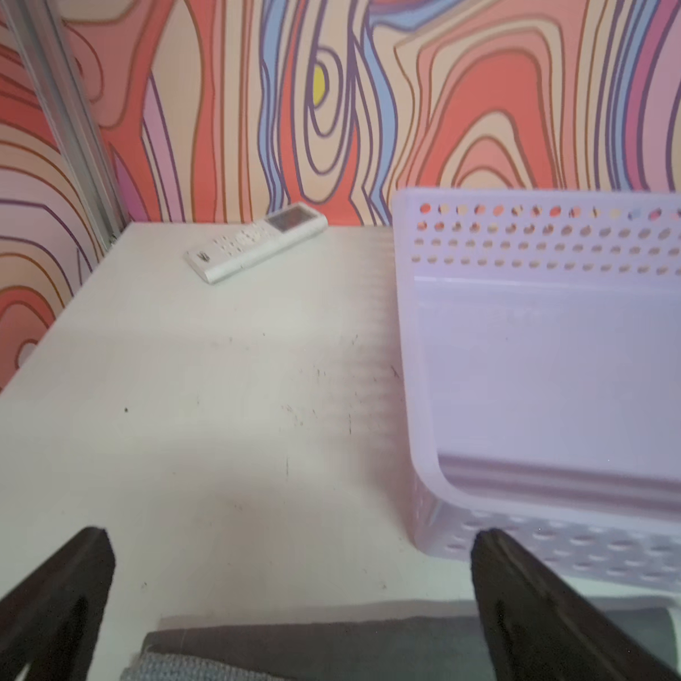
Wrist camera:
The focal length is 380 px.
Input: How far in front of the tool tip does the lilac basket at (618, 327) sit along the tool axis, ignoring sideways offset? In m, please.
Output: About 0.21 metres
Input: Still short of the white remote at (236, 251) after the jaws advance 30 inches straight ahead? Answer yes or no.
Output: No
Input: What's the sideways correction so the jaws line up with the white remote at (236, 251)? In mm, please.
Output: Left by 52 millimetres
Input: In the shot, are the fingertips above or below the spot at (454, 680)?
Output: Above
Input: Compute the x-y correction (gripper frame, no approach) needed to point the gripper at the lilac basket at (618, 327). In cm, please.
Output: Right by 27 centimetres, down by 5 centimetres
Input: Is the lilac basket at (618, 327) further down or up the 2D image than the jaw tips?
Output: Up
